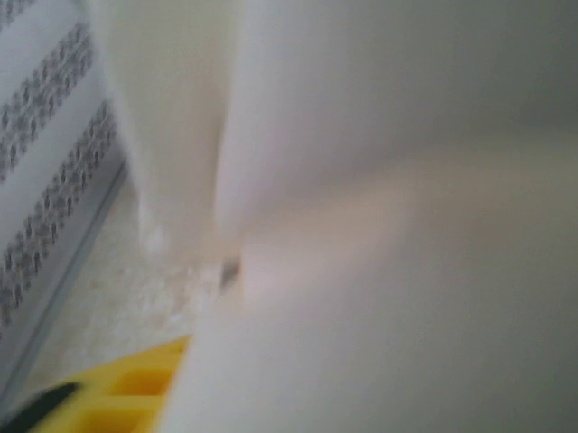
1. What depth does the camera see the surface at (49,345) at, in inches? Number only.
21.9
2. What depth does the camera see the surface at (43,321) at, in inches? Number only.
23.1
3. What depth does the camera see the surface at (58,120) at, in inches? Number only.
25.0
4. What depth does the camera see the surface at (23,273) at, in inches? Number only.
22.5
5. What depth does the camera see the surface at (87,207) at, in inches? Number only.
27.6
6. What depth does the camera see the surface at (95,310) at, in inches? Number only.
22.7
